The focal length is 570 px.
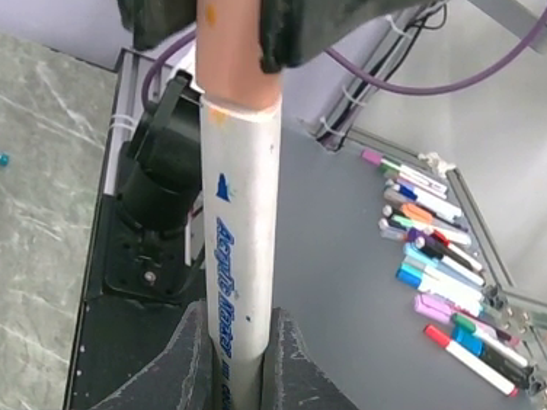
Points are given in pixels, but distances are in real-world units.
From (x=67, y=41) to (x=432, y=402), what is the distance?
0.602m

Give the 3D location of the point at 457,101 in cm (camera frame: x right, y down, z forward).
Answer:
(30.6, -17.2, 96.2)

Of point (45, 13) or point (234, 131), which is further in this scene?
point (45, 13)

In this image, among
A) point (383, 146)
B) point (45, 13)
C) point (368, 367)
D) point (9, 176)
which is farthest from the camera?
point (383, 146)

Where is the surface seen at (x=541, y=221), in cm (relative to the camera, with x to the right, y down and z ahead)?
(56.4, 3.6, 119.3)

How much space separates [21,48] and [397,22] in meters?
0.446

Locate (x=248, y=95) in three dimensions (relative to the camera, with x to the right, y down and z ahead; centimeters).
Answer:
(-0.4, -1.5, 8.2)

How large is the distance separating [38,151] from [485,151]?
2.585 ft

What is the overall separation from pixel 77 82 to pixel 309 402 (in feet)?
2.084

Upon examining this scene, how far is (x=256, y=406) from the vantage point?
82 mm

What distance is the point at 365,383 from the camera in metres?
0.527

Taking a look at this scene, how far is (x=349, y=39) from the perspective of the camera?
773 mm

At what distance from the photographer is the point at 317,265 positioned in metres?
0.619

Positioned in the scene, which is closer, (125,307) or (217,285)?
(217,285)

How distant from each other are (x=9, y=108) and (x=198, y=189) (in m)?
0.222

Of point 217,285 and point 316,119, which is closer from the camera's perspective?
point 217,285

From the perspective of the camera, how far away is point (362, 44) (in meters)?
0.768

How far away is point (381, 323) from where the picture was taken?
1.969ft

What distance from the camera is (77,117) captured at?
1.998ft

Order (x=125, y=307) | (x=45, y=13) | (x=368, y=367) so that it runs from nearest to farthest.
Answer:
(x=125, y=307), (x=368, y=367), (x=45, y=13)

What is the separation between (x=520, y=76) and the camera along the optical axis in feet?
3.098

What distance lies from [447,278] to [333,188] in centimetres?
18.3

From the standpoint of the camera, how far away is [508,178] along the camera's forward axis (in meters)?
1.094
